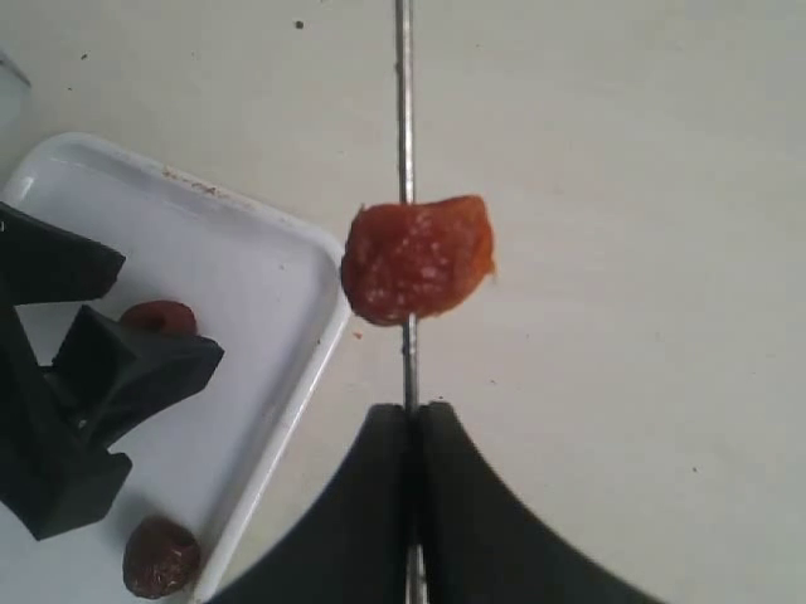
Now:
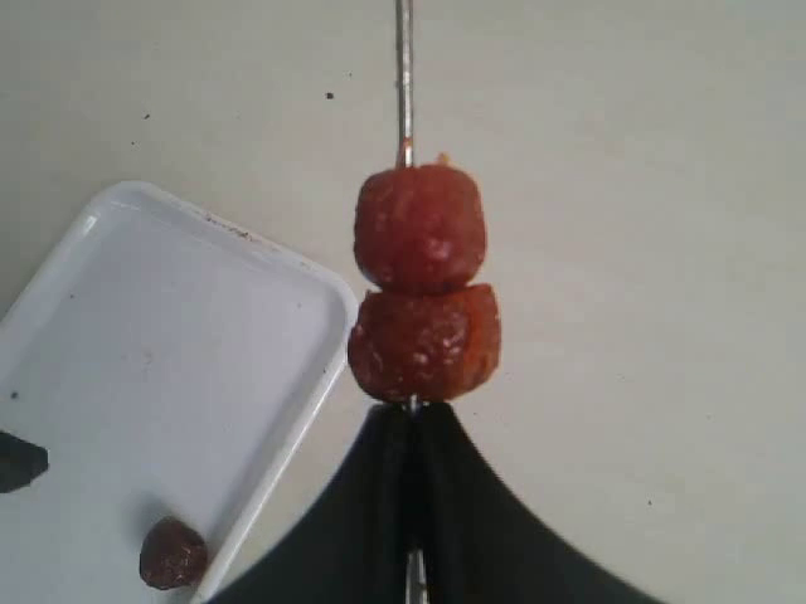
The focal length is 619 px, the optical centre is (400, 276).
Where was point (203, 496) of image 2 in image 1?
[190, 488]
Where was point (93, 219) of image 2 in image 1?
[30, 180]
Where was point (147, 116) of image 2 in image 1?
[85, 56]
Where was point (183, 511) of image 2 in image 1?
[168, 507]
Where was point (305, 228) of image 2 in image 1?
[281, 179]
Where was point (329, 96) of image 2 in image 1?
[298, 25]
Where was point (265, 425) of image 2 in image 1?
[254, 405]
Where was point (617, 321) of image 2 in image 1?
[646, 266]
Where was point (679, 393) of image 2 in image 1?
[720, 341]
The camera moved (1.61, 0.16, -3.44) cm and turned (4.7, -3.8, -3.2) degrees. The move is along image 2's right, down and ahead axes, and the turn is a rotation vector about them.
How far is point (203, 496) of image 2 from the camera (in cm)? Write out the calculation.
Match in image 1: (190, 488)
Lens distortion: small
With the camera's turn undone = (190, 488) rotated by (-4.7, 3.8, 3.2) degrees = (216, 530)
Parallax in y = 530 - 496 = 34 px
Pixels from centre = 530 - 276 = 254 px
Depth = (focal length × move down - pixels from centre × move ahead) / parallax = (619 × 0.16 - 254 × (-3.44)) / 34 = (99.04 - (-873.76)) / 34 = 972.8 / 34 = 28.6 cm
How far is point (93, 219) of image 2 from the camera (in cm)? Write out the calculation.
Match in image 1: (30, 180)
Lens distortion: small
With the camera's turn undone = (30, 180) rotated by (-4.7, 3.8, 3.2) degrees = (91, 216)
Parallax in y = 216 - 219 = -3 px, too small to triangulate
Depth by eye ≈ 36.0 cm
